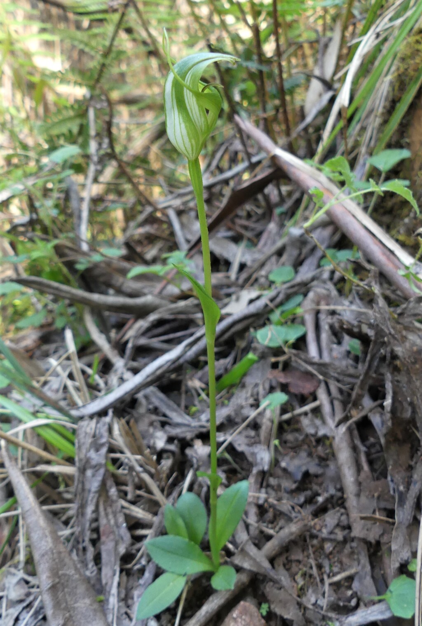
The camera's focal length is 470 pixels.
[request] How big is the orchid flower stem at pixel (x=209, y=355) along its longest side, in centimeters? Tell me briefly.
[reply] Roughly 18.6cm.
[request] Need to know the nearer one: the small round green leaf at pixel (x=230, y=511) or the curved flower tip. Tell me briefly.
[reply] Should be the curved flower tip.
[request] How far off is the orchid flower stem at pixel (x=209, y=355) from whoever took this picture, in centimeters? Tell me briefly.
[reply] It's about 21.9cm away.
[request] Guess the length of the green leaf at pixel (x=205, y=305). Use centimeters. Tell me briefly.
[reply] Around 3.4cm long.
